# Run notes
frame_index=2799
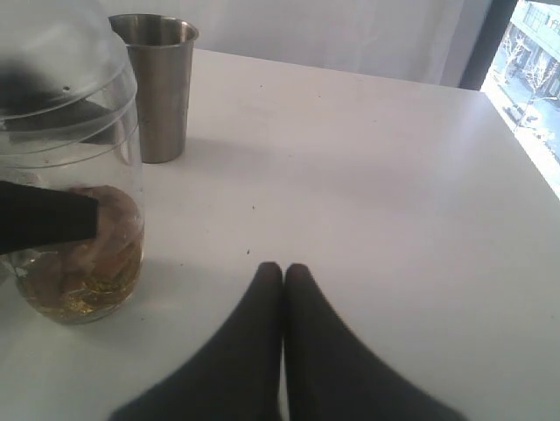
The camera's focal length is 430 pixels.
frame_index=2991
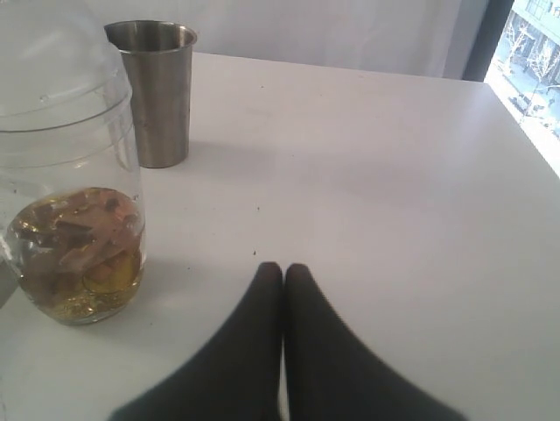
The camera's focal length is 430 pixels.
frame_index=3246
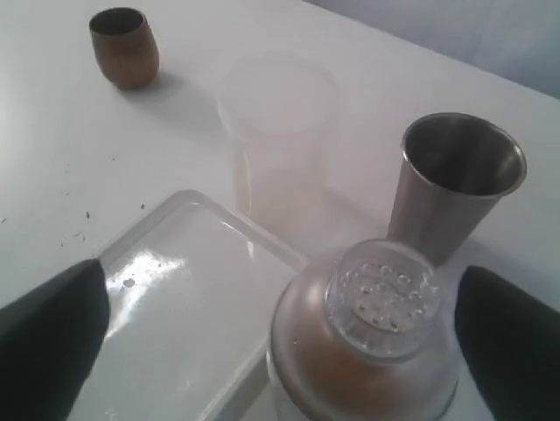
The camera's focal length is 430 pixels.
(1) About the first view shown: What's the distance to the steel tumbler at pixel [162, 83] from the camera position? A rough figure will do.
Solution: About 38 cm.
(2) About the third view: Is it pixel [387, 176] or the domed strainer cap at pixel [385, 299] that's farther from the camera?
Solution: Pixel [387, 176].
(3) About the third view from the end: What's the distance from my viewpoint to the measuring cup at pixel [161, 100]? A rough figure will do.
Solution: About 40 cm.
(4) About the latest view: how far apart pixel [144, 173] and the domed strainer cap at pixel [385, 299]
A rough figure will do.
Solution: About 37 cm.
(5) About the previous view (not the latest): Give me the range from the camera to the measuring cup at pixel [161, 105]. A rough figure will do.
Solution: About 40 cm.
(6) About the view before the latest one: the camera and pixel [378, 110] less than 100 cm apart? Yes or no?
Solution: Yes.
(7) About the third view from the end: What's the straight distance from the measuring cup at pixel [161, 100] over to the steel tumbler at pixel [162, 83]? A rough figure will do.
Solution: About 2 cm.
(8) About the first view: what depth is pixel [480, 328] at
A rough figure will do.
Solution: About 32 cm.
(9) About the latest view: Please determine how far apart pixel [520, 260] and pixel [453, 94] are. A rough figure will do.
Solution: About 26 cm.
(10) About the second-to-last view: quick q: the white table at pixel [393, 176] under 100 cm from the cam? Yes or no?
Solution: Yes.
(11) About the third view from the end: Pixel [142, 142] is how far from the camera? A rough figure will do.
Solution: About 42 cm.
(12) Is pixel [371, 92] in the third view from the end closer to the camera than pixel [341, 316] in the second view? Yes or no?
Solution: No.
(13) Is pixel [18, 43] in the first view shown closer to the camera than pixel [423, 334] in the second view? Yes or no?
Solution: Yes.
